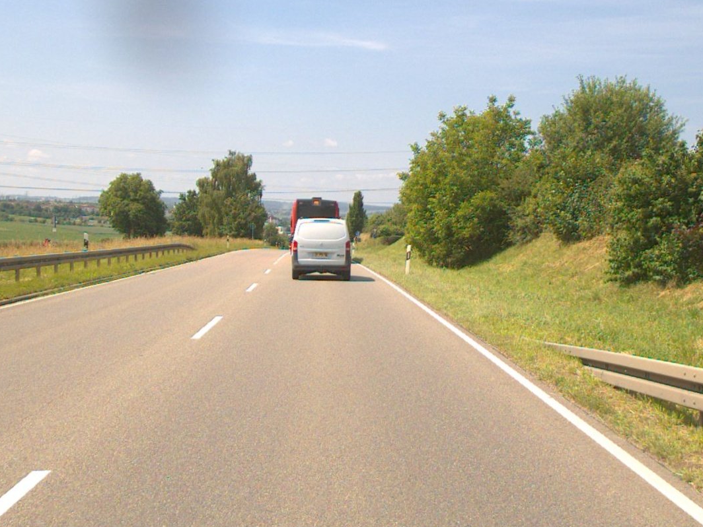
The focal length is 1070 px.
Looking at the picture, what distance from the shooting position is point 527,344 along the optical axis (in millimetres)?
13453

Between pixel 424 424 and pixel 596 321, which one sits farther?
pixel 596 321

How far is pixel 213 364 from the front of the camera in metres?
12.0

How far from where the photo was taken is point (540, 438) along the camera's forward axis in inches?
315

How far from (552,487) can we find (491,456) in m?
0.93

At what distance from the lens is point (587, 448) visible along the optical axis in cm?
760

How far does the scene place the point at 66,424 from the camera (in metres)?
8.32

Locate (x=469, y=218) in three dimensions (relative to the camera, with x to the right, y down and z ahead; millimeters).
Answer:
(5452, -2007, 49404)

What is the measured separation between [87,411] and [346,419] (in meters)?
2.13

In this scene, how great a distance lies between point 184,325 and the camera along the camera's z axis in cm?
1669

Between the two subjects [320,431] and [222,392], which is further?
[222,392]

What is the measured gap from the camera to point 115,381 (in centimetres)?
1064

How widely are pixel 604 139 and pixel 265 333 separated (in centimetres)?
3652

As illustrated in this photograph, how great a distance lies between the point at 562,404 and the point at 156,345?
20.5 ft

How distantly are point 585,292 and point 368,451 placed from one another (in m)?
18.9

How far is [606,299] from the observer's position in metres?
24.0

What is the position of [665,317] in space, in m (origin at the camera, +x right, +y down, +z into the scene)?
(5.37, 0.89, 18.27)

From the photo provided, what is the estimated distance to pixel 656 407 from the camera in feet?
29.5

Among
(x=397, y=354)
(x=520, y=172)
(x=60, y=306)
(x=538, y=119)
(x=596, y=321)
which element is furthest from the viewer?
(x=538, y=119)

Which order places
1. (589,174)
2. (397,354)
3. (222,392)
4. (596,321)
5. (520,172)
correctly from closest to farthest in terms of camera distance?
(222,392) → (397,354) → (596,321) → (589,174) → (520,172)

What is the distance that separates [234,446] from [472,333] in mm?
8896

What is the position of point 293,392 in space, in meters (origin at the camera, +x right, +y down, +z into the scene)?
(-0.55, 1.16, 10.10)
